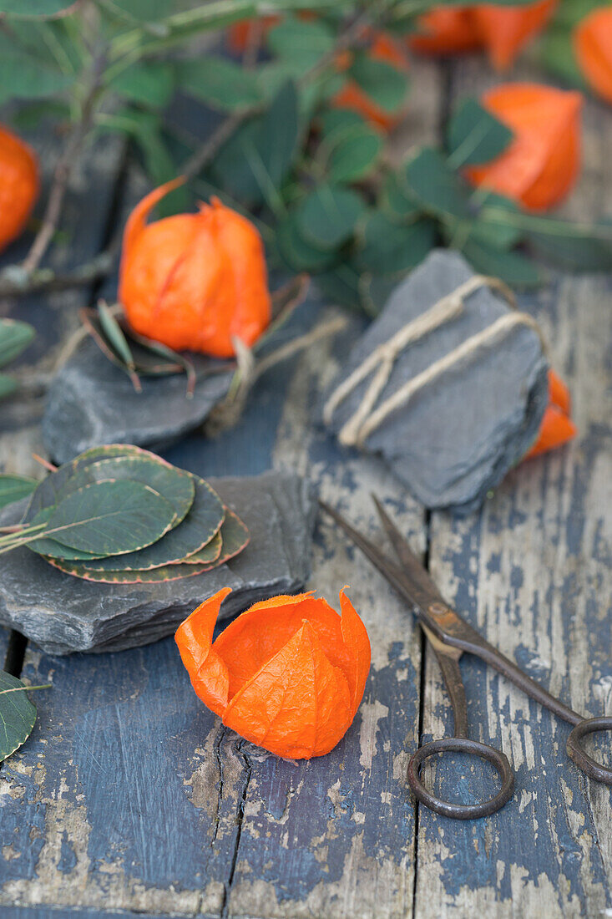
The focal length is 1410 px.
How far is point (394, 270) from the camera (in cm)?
55.3
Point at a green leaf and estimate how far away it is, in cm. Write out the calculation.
Position in the image: (167, 572)
Opposite edges: (63, 571), (248, 540)
Size in pixels = sqrt((248 - 63)^2 + (571 - 540)^2) = 188 px
Physical size: about 5.5 cm
Depth = focal length * physical size / size in pixels = 1410 * 5.5 / 188 = 41.2 cm
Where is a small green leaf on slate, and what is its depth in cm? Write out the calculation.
Position in the image: (109, 518)
Opposite edges: (34, 524), (174, 511)
Size in pixels = sqrt((174 - 34)^2 + (524 - 511)^2) = 141 px
Physical size: about 4.0 cm
Depth = focal length * physical size / size in pixels = 1410 * 4.0 / 141 = 40.0 cm
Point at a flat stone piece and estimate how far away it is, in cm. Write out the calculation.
Position in the image: (458, 398)
Opposite edges: (440, 249), (462, 512)
Size in pixels = sqrt((462 - 440)^2 + (512 - 249)^2) = 264 px
Physical size: about 8.9 cm
Depth = focal length * physical size / size in pixels = 1410 * 8.9 / 264 = 47.5 cm
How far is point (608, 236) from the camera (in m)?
0.581
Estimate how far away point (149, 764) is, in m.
0.391
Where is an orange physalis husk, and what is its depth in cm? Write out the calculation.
Position in the image: (280, 670)
Opposite edges: (175, 639), (361, 692)
Size in pixels = sqrt((361 - 175)^2 + (692 - 639)^2) = 193 px
Physical size: about 5.2 cm
Depth = focal length * physical size / size in pixels = 1410 * 5.2 / 193 = 38.0 cm
